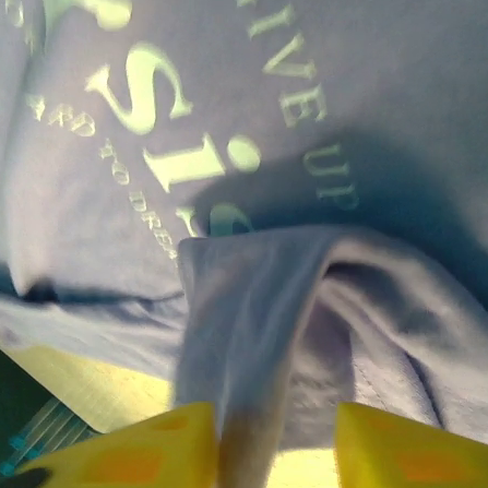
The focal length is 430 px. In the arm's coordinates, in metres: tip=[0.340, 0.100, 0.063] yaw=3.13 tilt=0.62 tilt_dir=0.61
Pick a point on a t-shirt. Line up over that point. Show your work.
T-shirt: at (408, 128)
Spot straight below the gripper: (282, 410)
Gap right in the picture ≈ 0.003 m
Gap up in the picture ≈ 0.047 m
Picture right, in the arm's axes = (cos(yaw), sin(yaw)) = (cos(3.13), sin(3.13)) = (-1.000, 0.012)
Picture up, in the arm's axes = (-sin(yaw), cos(yaw)) = (-0.012, -1.000)
Move = gap right × picture right + gap up × picture up = 0.003 × (-1.000, 0.012) + 0.047 × (-0.012, -1.000) = (-0.004, -0.047) m
Target = tip + move = (0.340, 0.100) + (-0.004, -0.047) = (0.336, 0.053) m
Distance to move = √((-0.004)² + (-0.047)²) = 0.047 m
Already lined up (within 0.02 m)? 0.047 ≥ 0.02, so no
